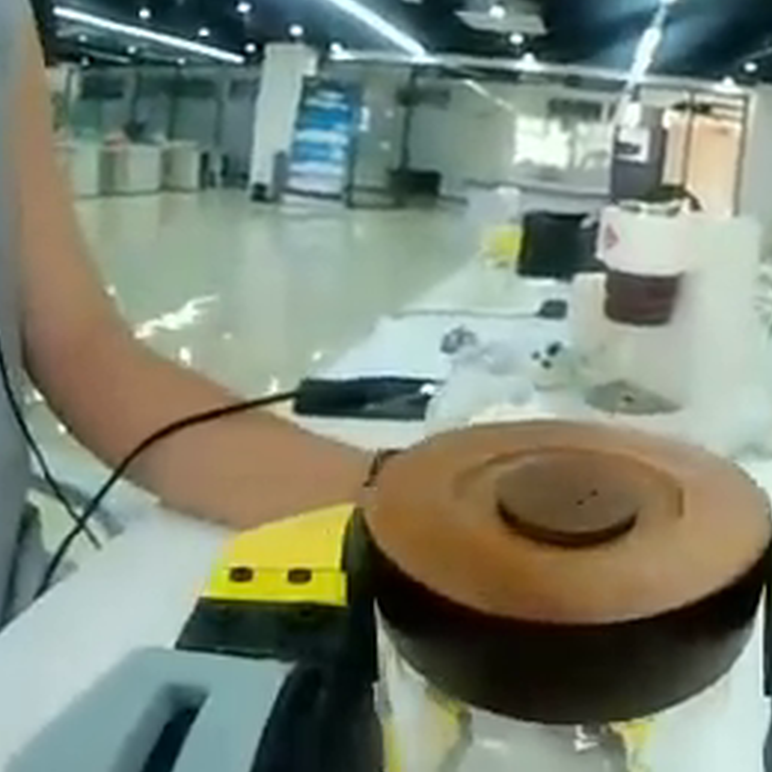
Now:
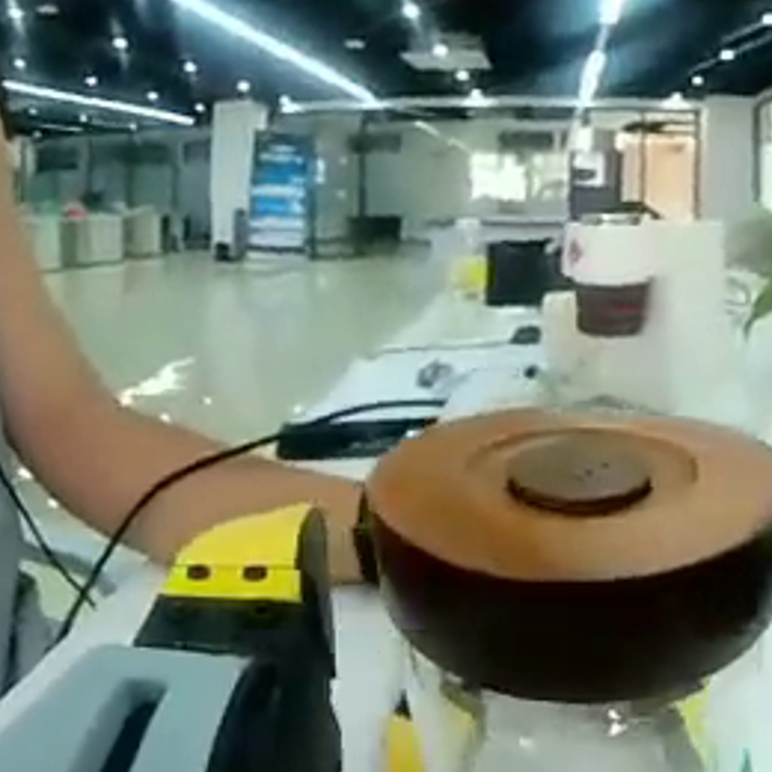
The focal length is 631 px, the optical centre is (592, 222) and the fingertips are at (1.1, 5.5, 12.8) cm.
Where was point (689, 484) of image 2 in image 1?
[675, 519]
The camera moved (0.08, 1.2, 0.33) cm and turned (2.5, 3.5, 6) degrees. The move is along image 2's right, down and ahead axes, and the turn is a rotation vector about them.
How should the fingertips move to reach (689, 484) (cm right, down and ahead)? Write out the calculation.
Match in image 1: (675, 519)
Lens distortion: too large to triangulate
Estimated depth ≈ 10.6 cm
Right of the camera ≈ 1.8 cm
Down from the camera ≈ 4.8 cm
From the fingertips = (right, down, depth) − fingertips = (1.8, 4.8, 10.6) − (1.1, 5.5, 12.8) = (0.7, -0.7, -2.2) cm
Between the fingers? yes
